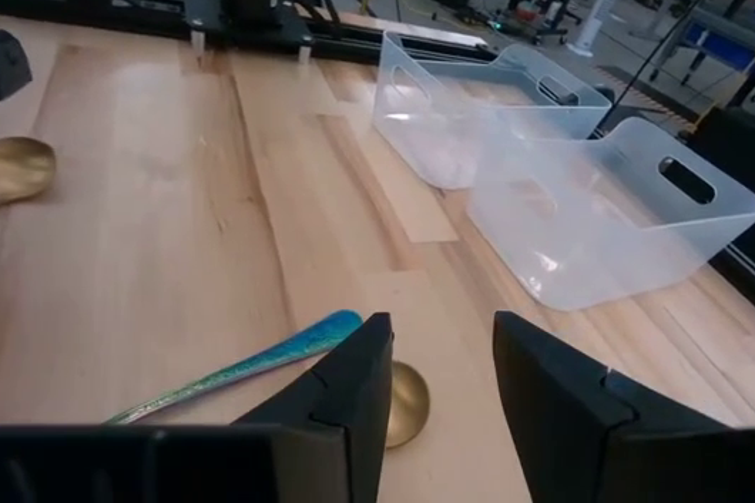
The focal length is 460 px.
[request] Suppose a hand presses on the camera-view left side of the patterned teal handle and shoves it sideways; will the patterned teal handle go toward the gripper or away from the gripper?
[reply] Toward the gripper
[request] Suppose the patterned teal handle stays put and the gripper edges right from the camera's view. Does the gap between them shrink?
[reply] No
